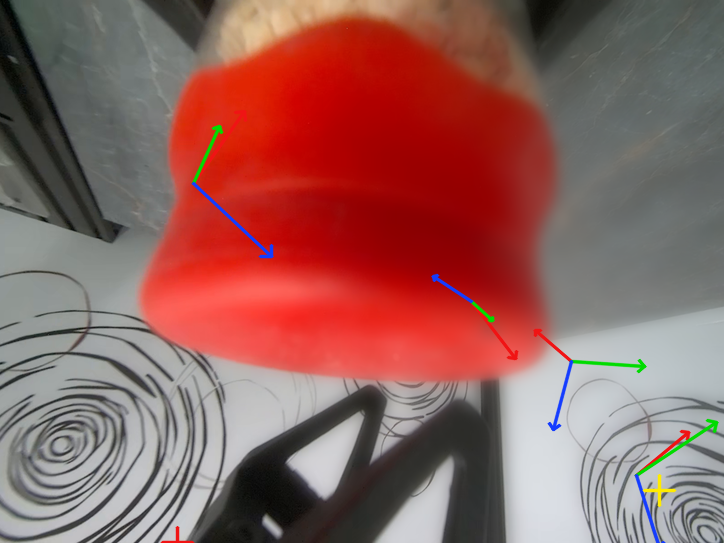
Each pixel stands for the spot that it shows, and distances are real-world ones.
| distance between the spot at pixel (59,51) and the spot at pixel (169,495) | 44.3 centimeters |
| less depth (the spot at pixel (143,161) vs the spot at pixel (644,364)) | The spot at pixel (143,161) |
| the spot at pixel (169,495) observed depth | 40.1 centimeters |
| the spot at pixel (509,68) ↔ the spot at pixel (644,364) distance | 56.6 centimeters |
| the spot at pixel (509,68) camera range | 7.8 centimeters |
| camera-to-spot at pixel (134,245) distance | 46.5 centimeters |
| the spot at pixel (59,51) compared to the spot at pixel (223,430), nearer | The spot at pixel (59,51) |
